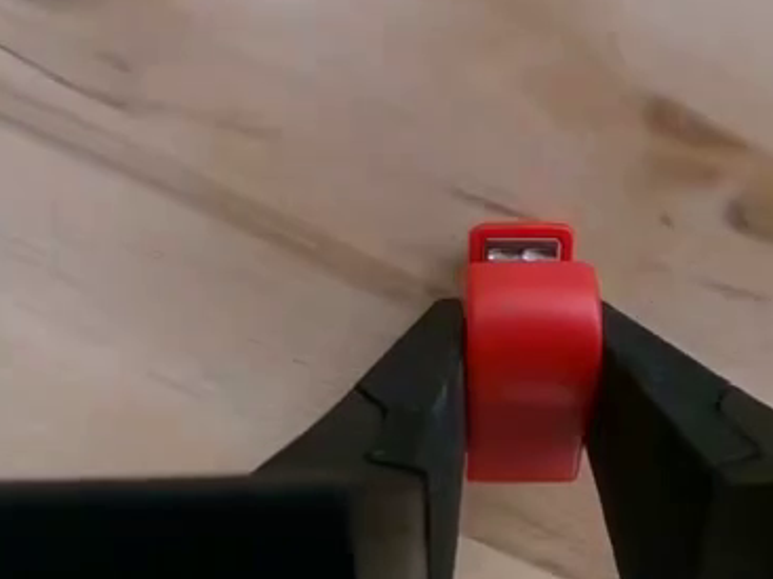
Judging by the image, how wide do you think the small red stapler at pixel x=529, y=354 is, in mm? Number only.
17
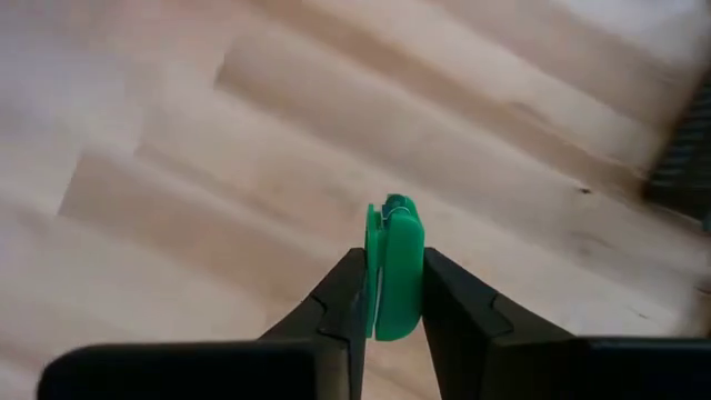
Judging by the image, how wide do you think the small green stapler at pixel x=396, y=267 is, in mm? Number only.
14
